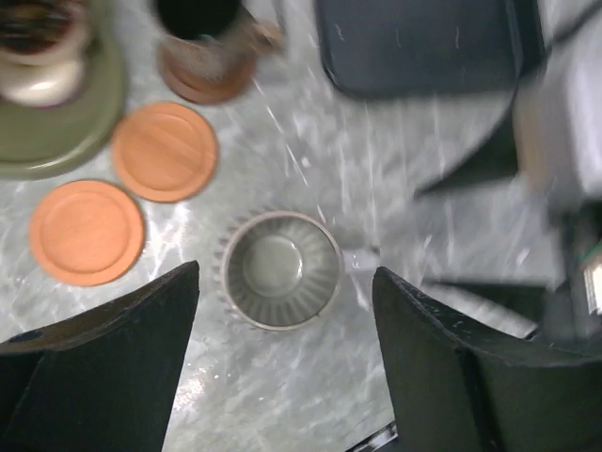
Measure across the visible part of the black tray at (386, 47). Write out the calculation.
Actual size ~ 23.3 cm
Edge pixels: (321, 48), (544, 48)
Size in pixels = 544 - 321 = 223 px
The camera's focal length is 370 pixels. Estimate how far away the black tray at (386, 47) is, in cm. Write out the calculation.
Distance from the camera = focal length * actual size / size in pixels = 370 * 23.3 / 223 = 38.7 cm
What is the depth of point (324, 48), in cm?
35.5
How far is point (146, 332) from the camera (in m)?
0.099
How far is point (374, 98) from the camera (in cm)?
36.5
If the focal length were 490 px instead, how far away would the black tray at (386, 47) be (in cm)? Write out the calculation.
Distance from the camera = focal length * actual size / size in pixels = 490 * 23.3 / 223 = 51.2 cm
